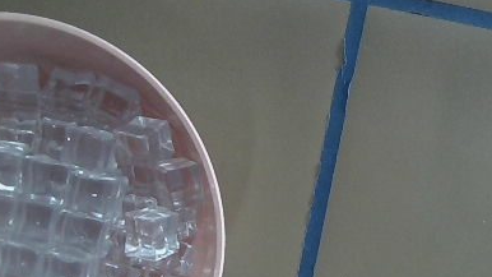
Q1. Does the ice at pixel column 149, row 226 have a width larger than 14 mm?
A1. Yes

